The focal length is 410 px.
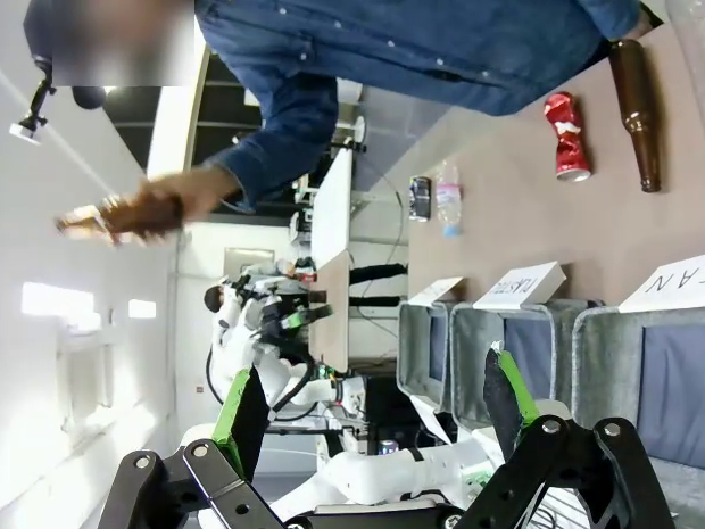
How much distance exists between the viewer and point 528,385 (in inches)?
23.98

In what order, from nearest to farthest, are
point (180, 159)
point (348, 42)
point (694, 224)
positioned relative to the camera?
1. point (694, 224)
2. point (348, 42)
3. point (180, 159)

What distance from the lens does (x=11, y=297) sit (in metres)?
1.651

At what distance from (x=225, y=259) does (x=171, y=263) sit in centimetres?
70.6

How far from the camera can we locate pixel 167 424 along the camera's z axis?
4.071 meters

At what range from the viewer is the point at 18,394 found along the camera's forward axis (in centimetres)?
159.1

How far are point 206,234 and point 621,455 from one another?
5177mm

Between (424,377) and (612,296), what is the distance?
1.824ft

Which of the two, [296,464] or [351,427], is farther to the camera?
[296,464]

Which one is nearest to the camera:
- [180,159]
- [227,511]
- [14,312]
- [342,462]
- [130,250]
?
[227,511]

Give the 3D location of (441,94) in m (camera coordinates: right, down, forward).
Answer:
(0.144, -0.277, 0.624)

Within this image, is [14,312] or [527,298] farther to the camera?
[14,312]

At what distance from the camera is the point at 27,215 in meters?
1.820

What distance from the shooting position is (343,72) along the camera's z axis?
586mm

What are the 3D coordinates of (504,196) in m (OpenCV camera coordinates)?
(0.286, -0.130, 0.738)

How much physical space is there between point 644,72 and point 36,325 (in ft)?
8.945

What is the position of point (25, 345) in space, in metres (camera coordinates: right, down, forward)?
(-1.804, 0.431, 1.736)

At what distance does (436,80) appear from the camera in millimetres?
584

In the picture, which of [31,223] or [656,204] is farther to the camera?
[31,223]

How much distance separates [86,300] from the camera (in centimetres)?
257.6

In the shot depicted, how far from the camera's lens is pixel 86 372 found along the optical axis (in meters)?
2.455

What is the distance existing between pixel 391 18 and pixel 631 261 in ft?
1.426

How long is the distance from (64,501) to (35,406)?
61.9 cm
